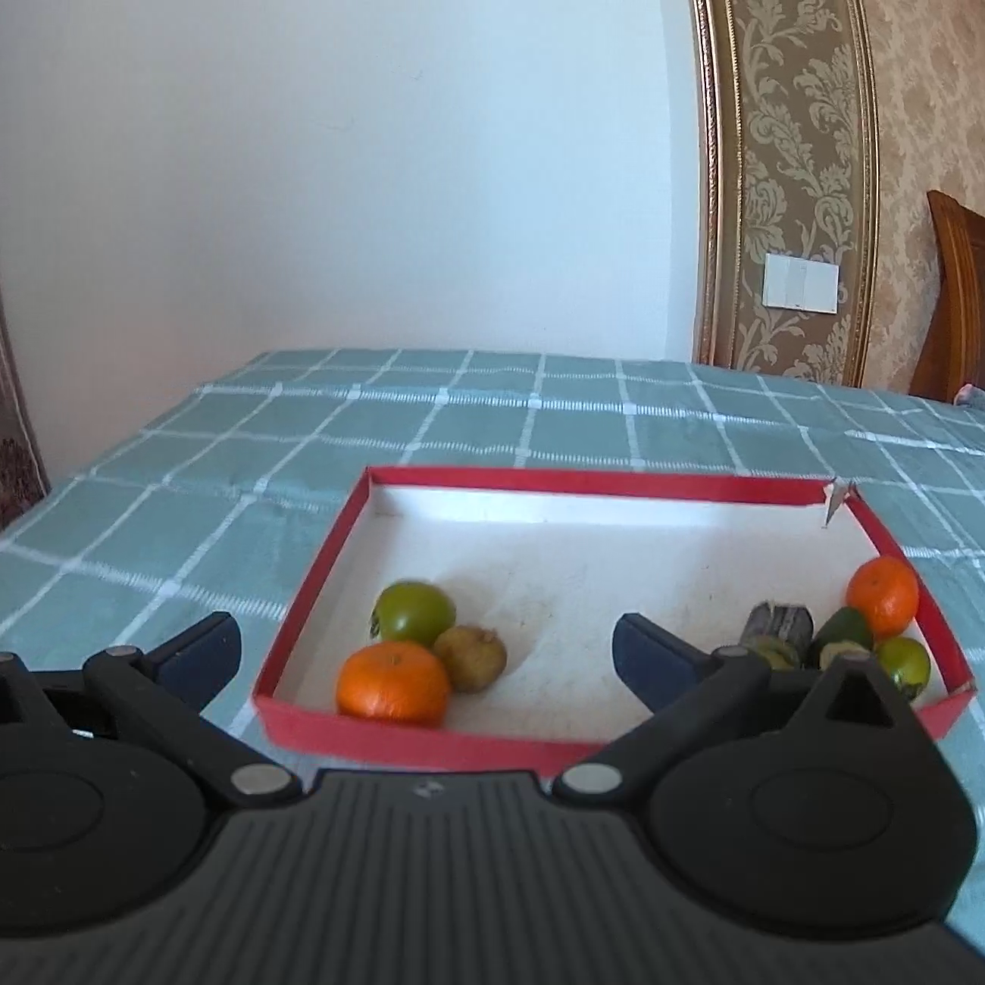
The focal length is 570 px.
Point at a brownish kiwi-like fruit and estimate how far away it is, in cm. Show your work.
Location: (470, 656)
Edge pixels: (457, 625), (489, 687)
Apparent size = √((489 - 457)² + (687 - 625)²) = 70 px
Actual size ≈ 2.9 cm
Depth = focal length · actual size / apparent size = 570 · 2.9 / 70 = 23.6 cm
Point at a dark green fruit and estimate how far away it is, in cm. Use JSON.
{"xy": [838, 630], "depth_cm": 20.4}
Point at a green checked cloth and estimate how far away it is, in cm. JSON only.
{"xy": [155, 499], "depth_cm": 39.6}
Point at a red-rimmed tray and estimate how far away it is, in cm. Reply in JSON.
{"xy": [321, 575], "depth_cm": 27.0}
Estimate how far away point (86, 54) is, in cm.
62.3
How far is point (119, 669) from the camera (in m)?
0.09
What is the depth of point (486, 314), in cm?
87.5
